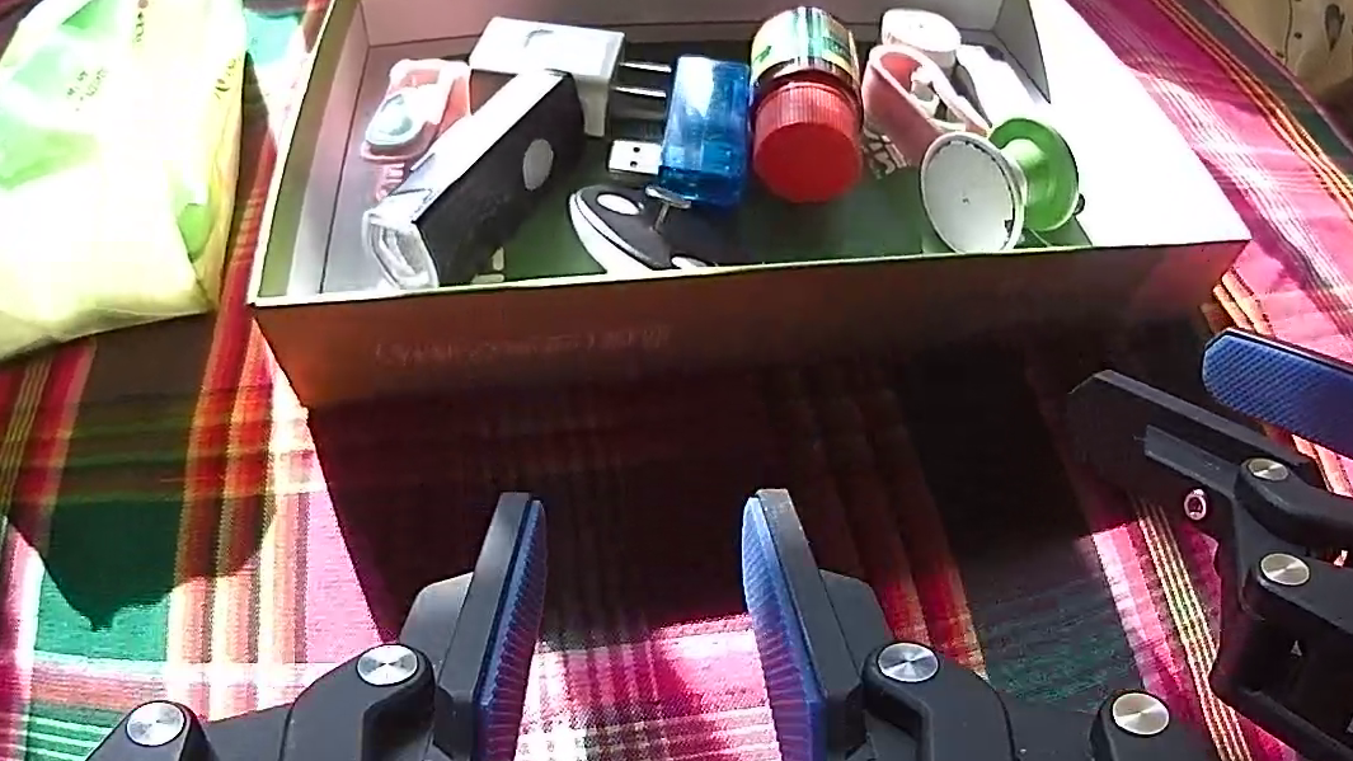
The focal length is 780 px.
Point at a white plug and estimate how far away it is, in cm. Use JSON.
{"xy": [546, 60], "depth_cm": 20.8}
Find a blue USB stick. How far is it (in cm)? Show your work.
Location: (705, 130)
Edges: (665, 125), (750, 141)
Apparent size = sqrt((750 - 665)**2 + (141 - 125)**2) = 86 px
Physical size ~ 2.2 cm
Distance from the camera = focal length * physical size / apparent size = 780 * 2.2 / 86 = 20.0 cm
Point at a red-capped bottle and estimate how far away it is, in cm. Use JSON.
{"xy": [807, 104], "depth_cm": 18.6}
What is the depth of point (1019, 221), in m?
0.17
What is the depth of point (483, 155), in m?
0.17
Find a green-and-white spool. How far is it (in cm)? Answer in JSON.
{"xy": [1004, 187], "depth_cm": 17.3}
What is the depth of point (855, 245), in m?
0.20
